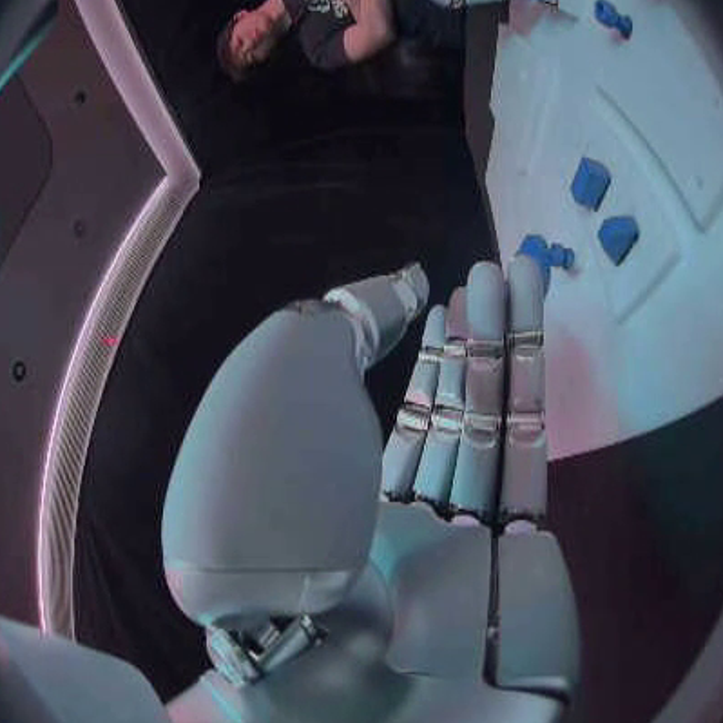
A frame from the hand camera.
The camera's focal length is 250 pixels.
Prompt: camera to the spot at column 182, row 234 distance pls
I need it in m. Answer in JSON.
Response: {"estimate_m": 0.993}

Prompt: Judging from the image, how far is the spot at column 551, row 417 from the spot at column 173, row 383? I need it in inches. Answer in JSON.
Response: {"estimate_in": 39.5}

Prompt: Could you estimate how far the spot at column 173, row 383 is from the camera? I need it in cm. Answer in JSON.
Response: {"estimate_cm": 72.9}

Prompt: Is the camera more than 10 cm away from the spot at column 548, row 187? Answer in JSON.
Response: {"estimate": true}

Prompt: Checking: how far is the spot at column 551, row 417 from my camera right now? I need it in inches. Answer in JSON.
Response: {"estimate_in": 7.5}

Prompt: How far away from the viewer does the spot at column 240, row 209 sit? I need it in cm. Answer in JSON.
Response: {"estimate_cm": 90.1}

